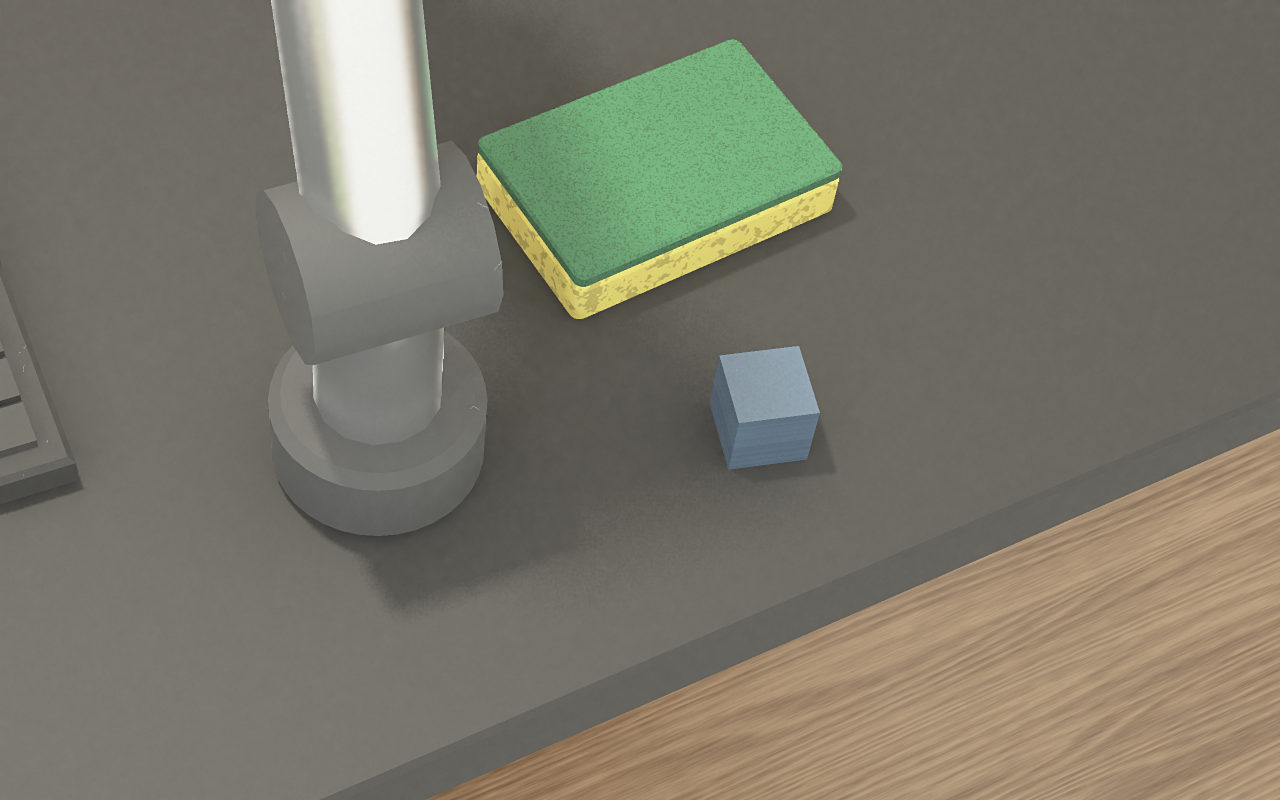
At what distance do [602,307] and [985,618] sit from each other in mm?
1113

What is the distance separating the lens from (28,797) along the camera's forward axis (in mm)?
677

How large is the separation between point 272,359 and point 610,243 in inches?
4.83

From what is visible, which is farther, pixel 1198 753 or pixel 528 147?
pixel 1198 753

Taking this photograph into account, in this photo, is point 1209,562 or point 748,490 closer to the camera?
point 748,490

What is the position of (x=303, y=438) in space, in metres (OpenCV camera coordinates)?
(-0.106, 0.012, 0.718)

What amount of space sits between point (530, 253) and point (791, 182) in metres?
0.097

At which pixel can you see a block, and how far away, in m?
(764, 407), 0.751 m

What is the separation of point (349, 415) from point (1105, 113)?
0.341m

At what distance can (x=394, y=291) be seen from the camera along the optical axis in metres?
0.650

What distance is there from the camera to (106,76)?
844 mm

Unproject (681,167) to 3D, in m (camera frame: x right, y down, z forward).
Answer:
(0.015, -0.083, 0.811)

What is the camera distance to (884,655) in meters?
1.823

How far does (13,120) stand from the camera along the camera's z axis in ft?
2.715

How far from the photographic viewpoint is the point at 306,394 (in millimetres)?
728

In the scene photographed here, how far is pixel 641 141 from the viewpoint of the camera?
0.817m

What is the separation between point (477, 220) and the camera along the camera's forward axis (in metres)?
0.655

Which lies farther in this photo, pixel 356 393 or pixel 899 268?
pixel 899 268
